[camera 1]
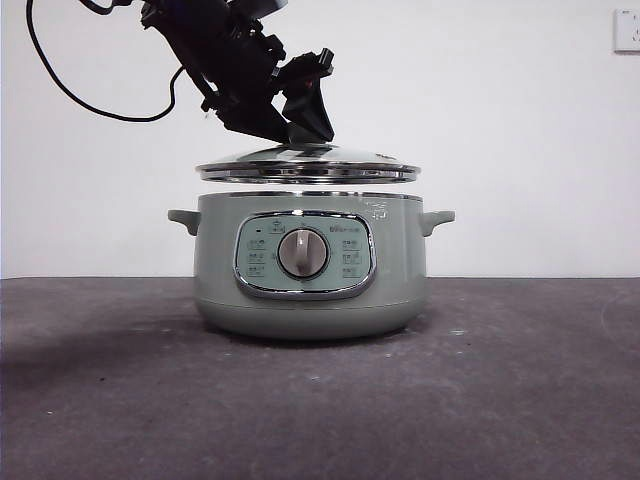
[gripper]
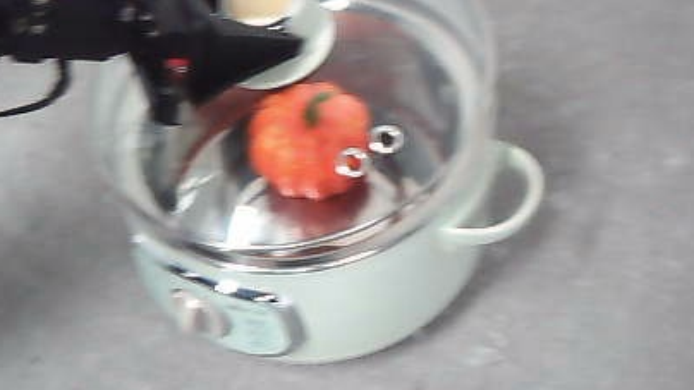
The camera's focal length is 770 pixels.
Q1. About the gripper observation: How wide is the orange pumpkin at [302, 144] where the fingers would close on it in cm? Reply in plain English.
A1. roughly 8 cm

